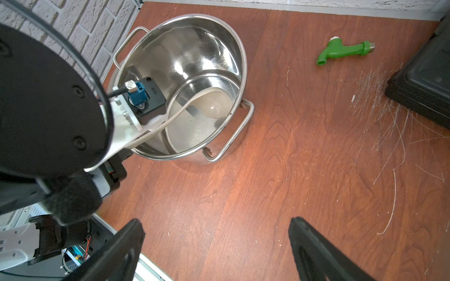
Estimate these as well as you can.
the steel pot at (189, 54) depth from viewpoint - 41 centimetres.
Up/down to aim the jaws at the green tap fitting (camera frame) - Up.
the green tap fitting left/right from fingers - Right: 27 centimetres.
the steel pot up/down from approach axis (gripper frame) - Up: 9 centimetres.
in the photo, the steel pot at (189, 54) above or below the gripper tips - Above.
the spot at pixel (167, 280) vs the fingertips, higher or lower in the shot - Lower.
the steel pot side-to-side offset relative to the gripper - Left: 8 centimetres.
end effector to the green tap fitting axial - 35 centimetres.
